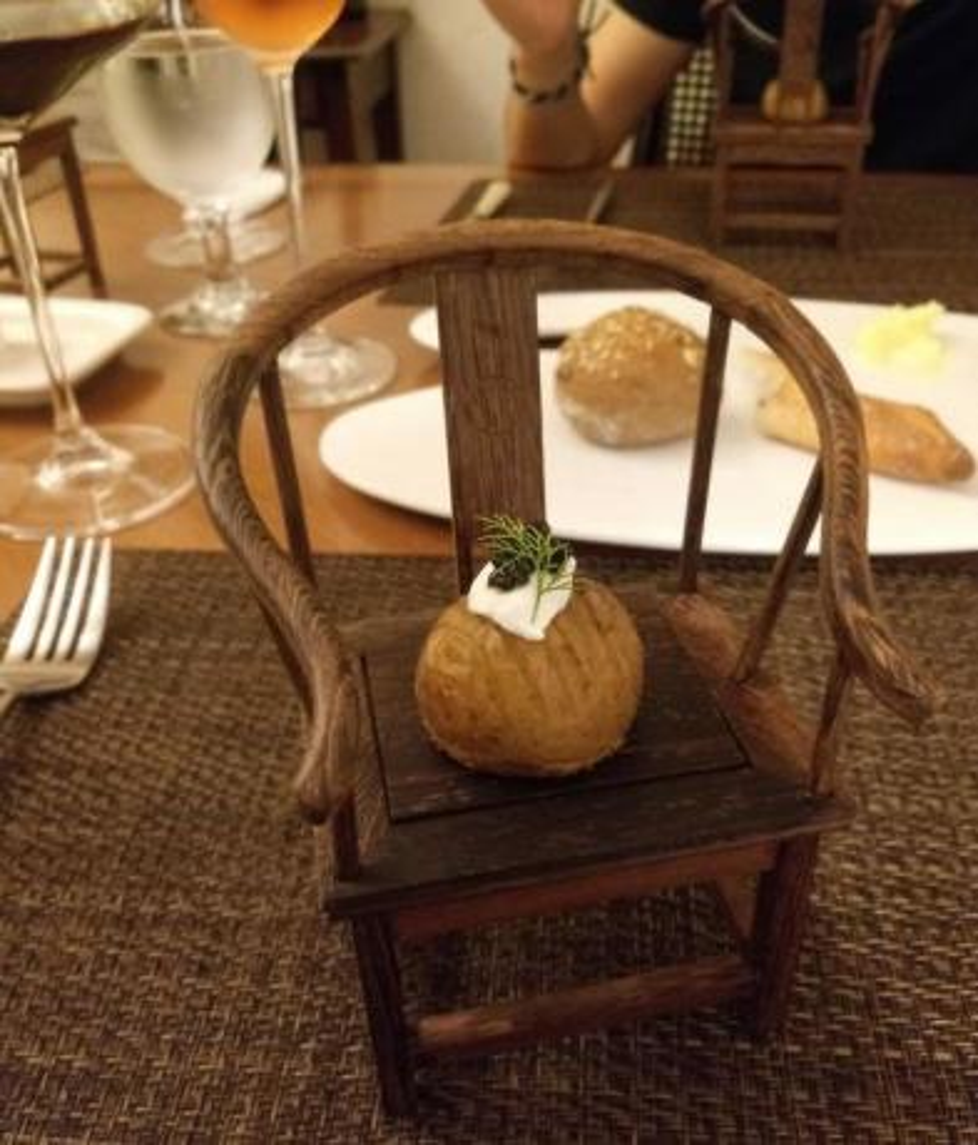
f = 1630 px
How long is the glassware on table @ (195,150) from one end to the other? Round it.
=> Estimated 14cm.
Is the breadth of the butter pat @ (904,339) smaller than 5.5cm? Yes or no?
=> Yes.
